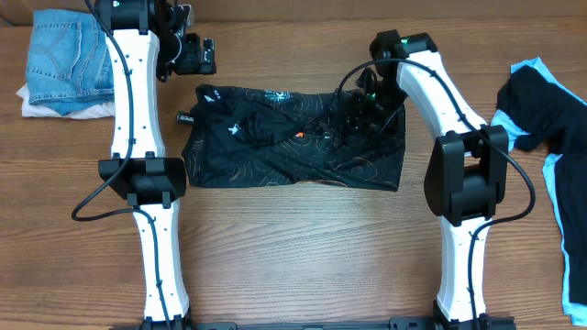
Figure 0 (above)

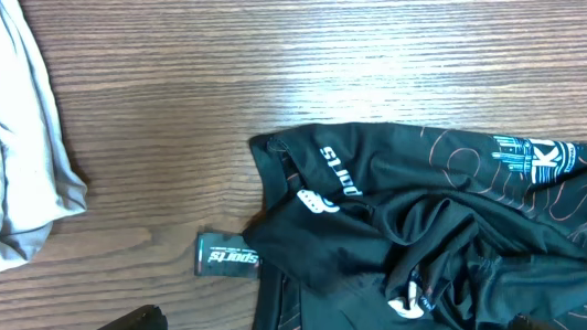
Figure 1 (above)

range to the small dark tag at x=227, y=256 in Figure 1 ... 244 mm.
